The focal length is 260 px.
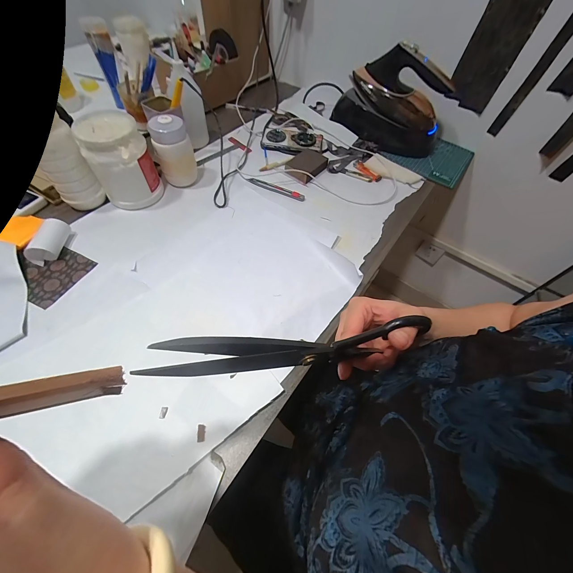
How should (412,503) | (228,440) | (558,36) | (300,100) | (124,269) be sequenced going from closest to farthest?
1. (412,503)
2. (228,440)
3. (124,269)
4. (558,36)
5. (300,100)

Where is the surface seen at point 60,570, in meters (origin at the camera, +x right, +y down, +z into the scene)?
(-0.100, 0.126, 0.114)

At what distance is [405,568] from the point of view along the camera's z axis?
142 mm

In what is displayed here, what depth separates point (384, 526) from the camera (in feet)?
0.540

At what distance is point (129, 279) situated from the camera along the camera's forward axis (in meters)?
0.456

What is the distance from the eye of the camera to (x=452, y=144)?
32.47 inches

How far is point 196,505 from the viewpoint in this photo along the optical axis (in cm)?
29.6

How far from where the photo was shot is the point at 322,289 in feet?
1.531

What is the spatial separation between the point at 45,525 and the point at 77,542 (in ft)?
0.065

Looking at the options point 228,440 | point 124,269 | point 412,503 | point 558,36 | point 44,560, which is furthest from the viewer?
point 558,36

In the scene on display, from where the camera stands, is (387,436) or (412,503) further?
(387,436)

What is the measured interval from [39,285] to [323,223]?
0.548m

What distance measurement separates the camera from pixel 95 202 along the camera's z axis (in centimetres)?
55.7

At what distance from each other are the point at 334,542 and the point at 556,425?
0.545 ft

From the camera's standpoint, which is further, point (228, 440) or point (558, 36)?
point (558, 36)

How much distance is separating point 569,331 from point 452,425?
0.113 meters

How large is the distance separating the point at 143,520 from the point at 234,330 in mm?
243

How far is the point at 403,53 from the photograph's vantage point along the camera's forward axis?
27.50 inches

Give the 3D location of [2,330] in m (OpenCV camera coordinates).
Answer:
(-0.446, 0.068, 0.404)

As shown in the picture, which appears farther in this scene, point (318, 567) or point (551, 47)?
point (551, 47)

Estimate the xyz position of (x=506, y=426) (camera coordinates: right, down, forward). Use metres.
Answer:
(0.125, 0.079, 0.146)

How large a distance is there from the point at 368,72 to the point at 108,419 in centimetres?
101.3

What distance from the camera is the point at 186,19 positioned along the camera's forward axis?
84.2cm
